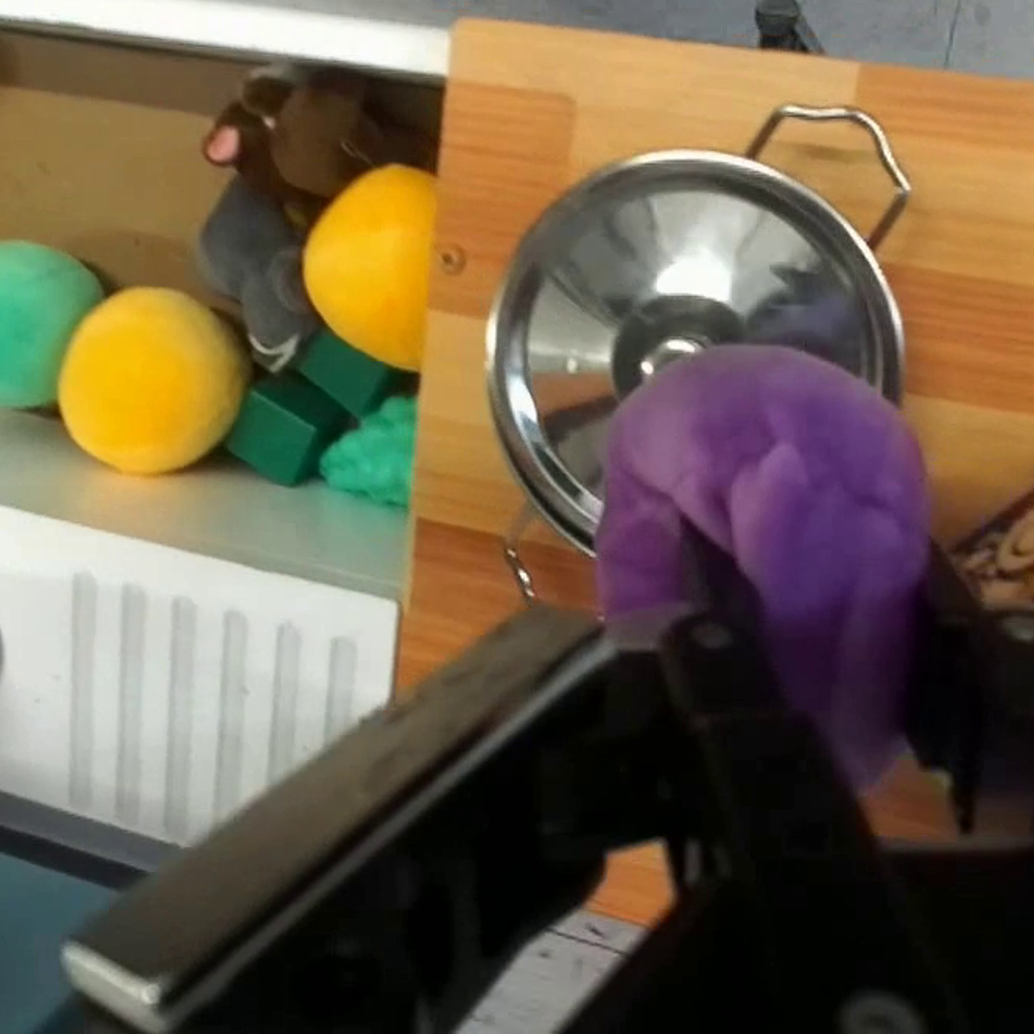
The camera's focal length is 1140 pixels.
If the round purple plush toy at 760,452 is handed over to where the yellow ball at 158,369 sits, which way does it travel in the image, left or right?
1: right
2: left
2
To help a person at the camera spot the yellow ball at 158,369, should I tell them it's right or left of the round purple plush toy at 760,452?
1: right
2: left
2
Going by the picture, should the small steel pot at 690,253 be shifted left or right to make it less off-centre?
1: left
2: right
1
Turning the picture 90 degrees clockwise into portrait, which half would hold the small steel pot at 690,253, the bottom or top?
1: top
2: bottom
2
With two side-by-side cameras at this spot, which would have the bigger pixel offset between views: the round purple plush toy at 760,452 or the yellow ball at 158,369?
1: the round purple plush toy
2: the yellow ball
1
